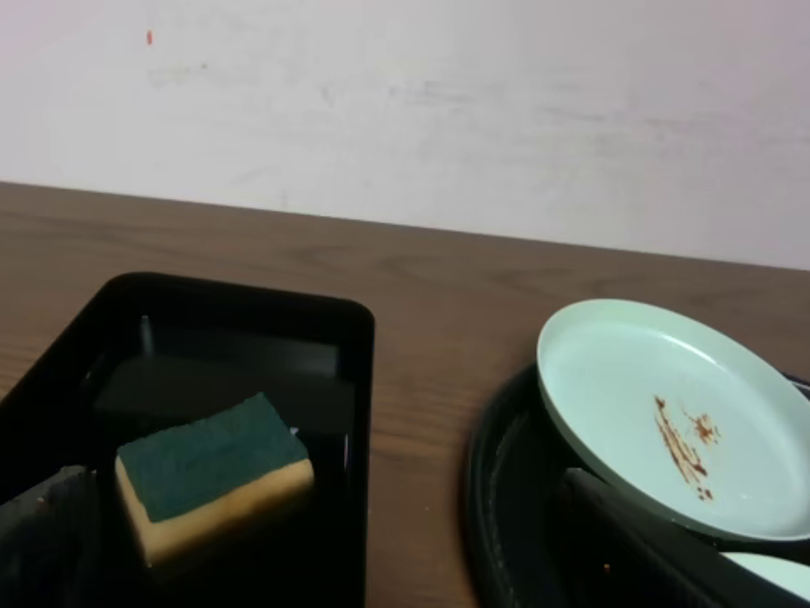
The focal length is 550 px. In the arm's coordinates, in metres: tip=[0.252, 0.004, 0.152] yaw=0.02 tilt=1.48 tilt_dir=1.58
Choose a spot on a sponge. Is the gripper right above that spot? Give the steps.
Sponge: at (213, 473)
Going straight down, the gripper lands: below the image
Offset right in the image ≈ -0.039 m
Offset up in the image ≈ 0.119 m
Image right, in the arm's axes = (cos(yaw), sin(yaw)) = (cos(0.02), sin(0.02)) = (1.000, 0.020)
Image up, in the arm's axes = (-sin(yaw), cos(yaw)) = (-0.020, 1.000)
Move = offset right · image right + offset up · image up = -0.039 · (1.000, 0.020) + 0.119 · (-0.020, 1.000) = (-0.041, 0.118) m
Goal = tip + move = (0.252, 0.004) + (-0.041, 0.118) = (0.211, 0.122) m
Distance to move = √((-0.041)² + 0.118²) = 0.125 m
Lined up (within 0.02 m)? 0.125 ≥ 0.02, so no
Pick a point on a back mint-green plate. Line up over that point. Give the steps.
Back mint-green plate: at (689, 416)
Going straight down, the gripper lands: below the image
Offset right in the image ≈ 0.252 m
Offset up in the image ≈ 0.199 m
Image right, in the arm's axes = (cos(yaw), sin(yaw)) = (cos(0.02), sin(0.02)) = (1.000, 0.020)
Image up, in the arm's axes = (-sin(yaw), cos(yaw)) = (-0.020, 1.000)
Move = offset right · image right + offset up · image up = 0.252 · (1.000, 0.020) + 0.199 · (-0.020, 1.000) = (0.248, 0.204) m
Goal = tip + move = (0.252, 0.004) + (0.248, 0.204) = (0.500, 0.208) m
Distance to move = √(0.248² + 0.204²) = 0.321 m
Lined up before the move (within 0.02 m)? 0.321 ≥ 0.02, so no
